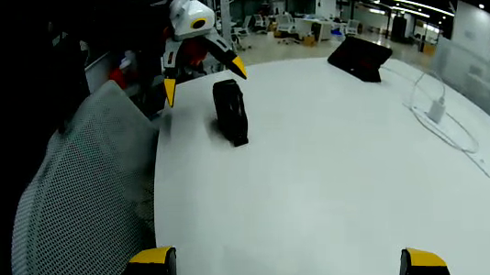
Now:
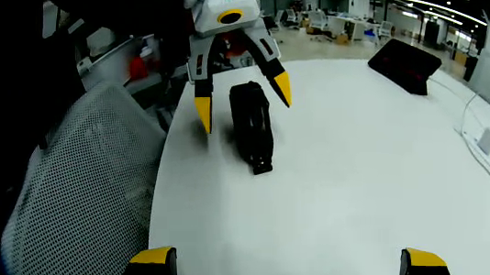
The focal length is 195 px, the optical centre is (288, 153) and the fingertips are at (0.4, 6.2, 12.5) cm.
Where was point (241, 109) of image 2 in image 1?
[223, 99]
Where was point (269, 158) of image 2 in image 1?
[245, 133]
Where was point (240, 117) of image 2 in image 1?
[223, 106]
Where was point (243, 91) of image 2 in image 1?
[223, 85]
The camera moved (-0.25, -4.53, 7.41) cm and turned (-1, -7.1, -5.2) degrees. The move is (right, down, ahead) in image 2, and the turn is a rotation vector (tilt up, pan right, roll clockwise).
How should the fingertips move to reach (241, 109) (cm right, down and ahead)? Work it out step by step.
Match in image 1: (223, 99)
Lens distortion: too large to triangulate
Depth ≈ 23.8 cm
Right of the camera ≈ -6.0 cm
Down from the camera ≈ -5.6 cm
Offset = (right, down, depth) − fingertips = (-6.0, -5.6, 23.8) − (0.4, 6.2, 12.5) = (-6.4, -11.8, 11.3) cm
Between the fingers? no
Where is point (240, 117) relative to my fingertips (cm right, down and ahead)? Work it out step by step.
Match in image 1: (223, 106)
Lens distortion: too large to triangulate
Depth ≈ 23.9 cm
Right of the camera ≈ -6.1 cm
Down from the camera ≈ -4.6 cm
Offset = (right, down, depth) − fingertips = (-6.1, -4.6, 23.9) − (0.4, 6.2, 12.5) = (-6.5, -10.8, 11.4) cm
Between the fingers? no
